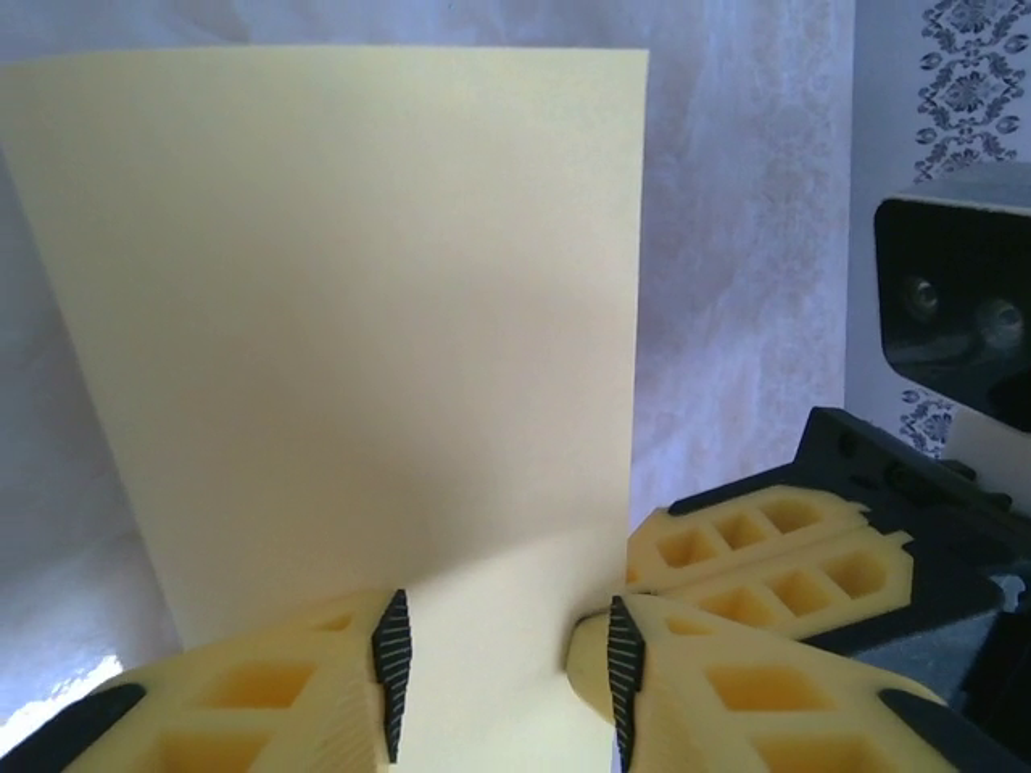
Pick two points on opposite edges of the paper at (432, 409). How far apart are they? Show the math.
Actual span ≈ 8.6 cm
Edges: (96, 405), (631, 412)
Span in pixels = √((631 − 96)² + (412 − 405)²) = 535 px
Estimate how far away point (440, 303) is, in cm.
8.9
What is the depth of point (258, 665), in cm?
7.1
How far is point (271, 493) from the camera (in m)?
0.09
